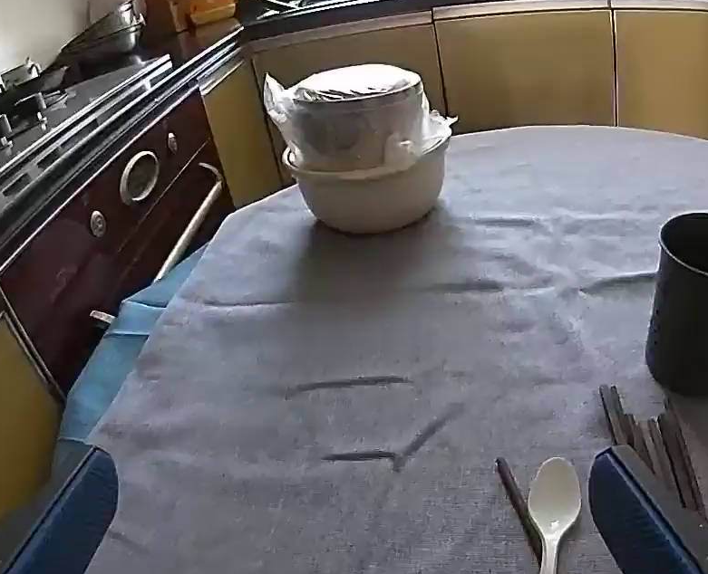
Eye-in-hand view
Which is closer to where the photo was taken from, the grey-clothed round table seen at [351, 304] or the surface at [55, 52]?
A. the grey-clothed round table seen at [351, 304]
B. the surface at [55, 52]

A. the grey-clothed round table seen at [351, 304]

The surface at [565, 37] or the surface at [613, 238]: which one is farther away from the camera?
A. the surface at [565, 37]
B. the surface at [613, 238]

A. the surface at [565, 37]

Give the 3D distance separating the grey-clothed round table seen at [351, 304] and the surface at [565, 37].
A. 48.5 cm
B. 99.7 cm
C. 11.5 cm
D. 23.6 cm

B. 99.7 cm

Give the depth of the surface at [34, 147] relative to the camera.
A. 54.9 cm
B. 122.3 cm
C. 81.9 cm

A. 54.9 cm

